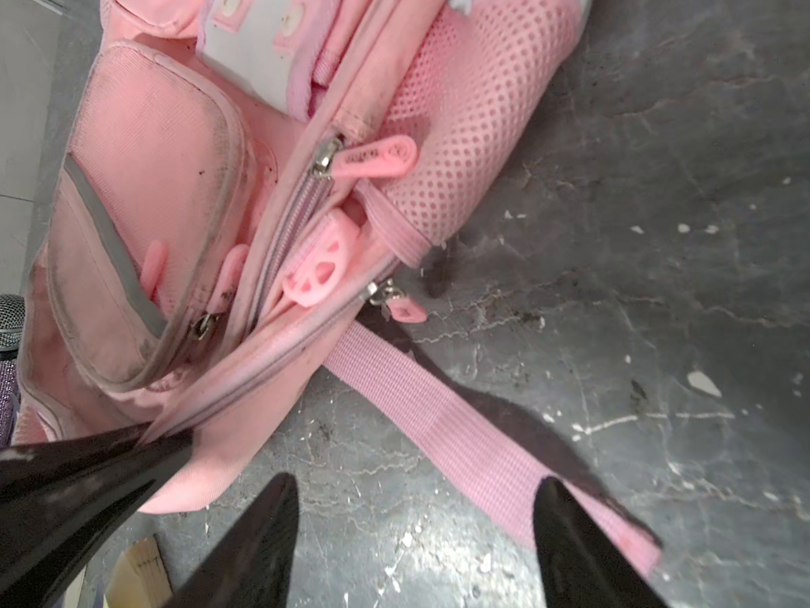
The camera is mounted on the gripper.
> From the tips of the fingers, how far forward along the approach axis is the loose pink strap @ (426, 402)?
about 69 millimetres
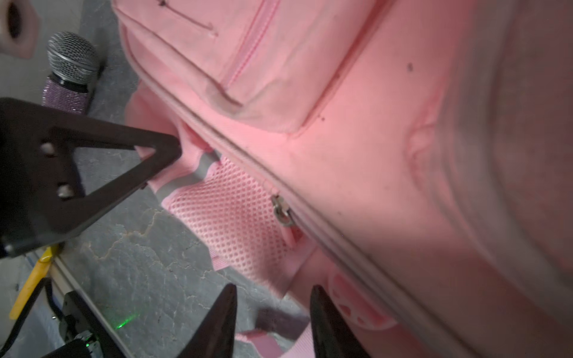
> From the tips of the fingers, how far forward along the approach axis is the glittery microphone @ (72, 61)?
about 219 millimetres
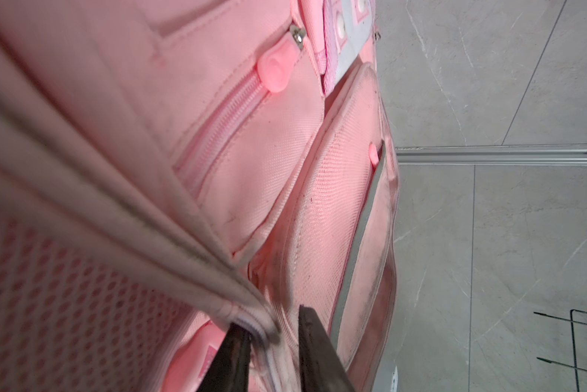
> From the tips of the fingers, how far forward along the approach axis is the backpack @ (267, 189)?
about 31 millimetres
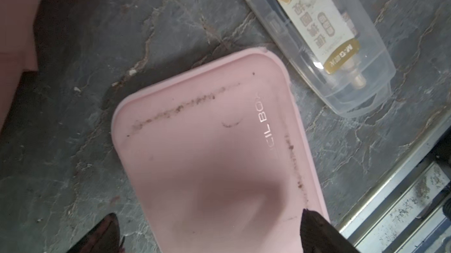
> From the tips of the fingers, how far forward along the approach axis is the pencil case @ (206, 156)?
about 26 millimetres
